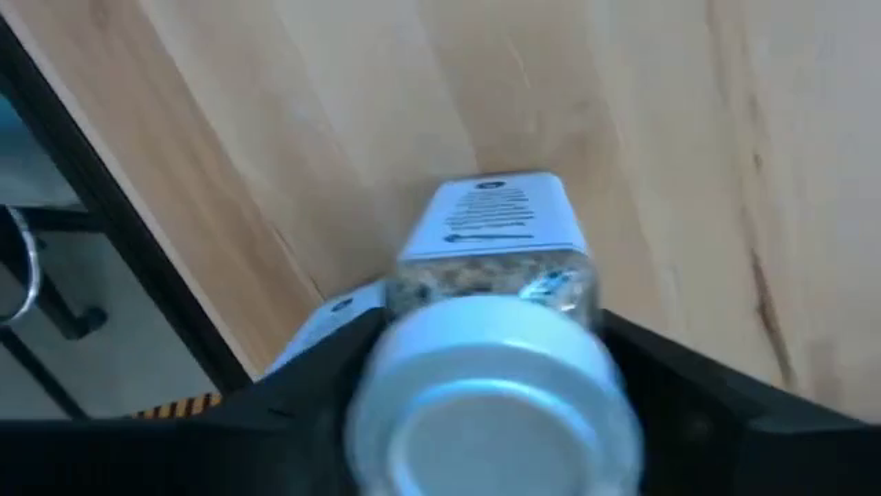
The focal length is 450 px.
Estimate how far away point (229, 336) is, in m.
0.205
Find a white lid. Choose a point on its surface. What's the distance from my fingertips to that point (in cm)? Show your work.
Where the fingertips would meet: pixel (492, 324), depth: about 10.9 cm
White lid: pixel (490, 414), depth: about 6.3 cm
Forward = object depth - fingertip depth = 6.3 - 10.9 = -4.6 cm
Right of the fingertips: about -0.5 cm
Down from the fingertips: about 0.5 cm
Straight-line distance = sqrt(forward^2 + right^2 + down^2) = sqrt((-4.6)^2 + (-0.5)^2 + 0.5^2) = 4.7 cm
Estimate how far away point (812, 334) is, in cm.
16.8
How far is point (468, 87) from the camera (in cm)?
14.9
